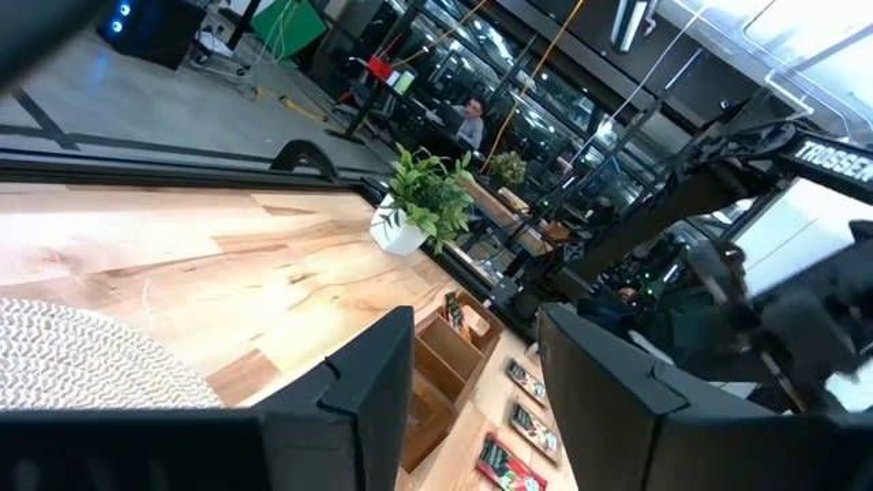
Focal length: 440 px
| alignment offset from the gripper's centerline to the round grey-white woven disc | 20.0 cm to the left, 8.0 cm down |
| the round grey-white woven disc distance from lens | 23.1 cm |
